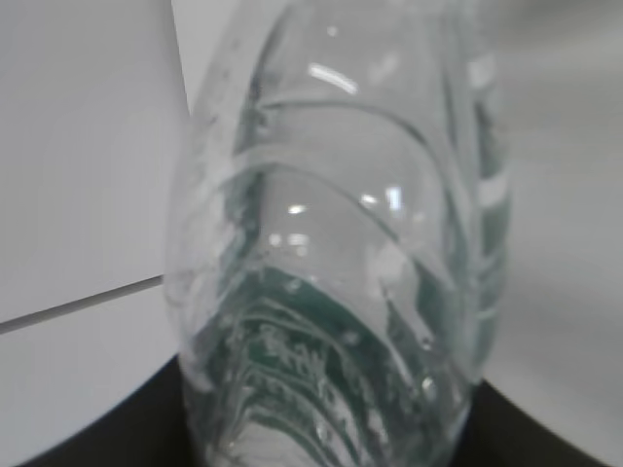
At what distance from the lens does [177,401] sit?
81 millimetres

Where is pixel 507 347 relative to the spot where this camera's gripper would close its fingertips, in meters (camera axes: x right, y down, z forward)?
(0.093, 0.032, 0.114)

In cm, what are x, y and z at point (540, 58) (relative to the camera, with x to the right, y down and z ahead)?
(9.4, -6.5, 19.8)

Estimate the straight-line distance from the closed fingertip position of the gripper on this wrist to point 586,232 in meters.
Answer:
0.137

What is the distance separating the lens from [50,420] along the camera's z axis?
0.369 metres

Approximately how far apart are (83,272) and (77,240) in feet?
0.084

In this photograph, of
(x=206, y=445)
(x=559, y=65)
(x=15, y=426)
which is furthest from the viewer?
(x=15, y=426)

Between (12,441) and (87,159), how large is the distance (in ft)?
0.706

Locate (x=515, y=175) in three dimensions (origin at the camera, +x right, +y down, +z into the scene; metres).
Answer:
(0.092, -0.019, 0.217)

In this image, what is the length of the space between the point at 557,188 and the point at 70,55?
1.116 ft

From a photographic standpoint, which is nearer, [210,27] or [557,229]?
[557,229]

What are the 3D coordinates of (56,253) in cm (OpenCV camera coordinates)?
(-19.1, 2.7, 36.3)

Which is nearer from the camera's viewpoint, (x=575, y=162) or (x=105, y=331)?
(x=575, y=162)

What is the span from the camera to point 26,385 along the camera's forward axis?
0.357 metres

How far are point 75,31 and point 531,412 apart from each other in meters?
0.387

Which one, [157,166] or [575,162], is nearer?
[575,162]

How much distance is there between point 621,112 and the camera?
17.9 centimetres

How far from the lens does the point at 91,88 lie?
37.0 cm

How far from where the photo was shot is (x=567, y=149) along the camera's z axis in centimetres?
19.7

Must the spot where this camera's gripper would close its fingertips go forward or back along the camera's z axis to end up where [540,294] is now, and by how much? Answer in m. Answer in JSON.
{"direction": "forward", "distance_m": 0.098}

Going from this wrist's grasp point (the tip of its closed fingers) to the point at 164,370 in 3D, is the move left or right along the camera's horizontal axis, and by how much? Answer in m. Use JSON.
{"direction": "left", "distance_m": 0.030}

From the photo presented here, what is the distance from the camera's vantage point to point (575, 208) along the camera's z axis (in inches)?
7.85

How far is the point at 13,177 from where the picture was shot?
341mm

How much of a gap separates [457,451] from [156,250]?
0.365 meters

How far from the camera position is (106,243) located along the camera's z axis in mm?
384

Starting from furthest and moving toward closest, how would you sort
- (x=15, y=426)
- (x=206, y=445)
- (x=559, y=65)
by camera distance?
1. (x=15, y=426)
2. (x=559, y=65)
3. (x=206, y=445)

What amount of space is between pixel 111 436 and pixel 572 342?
20.1 cm
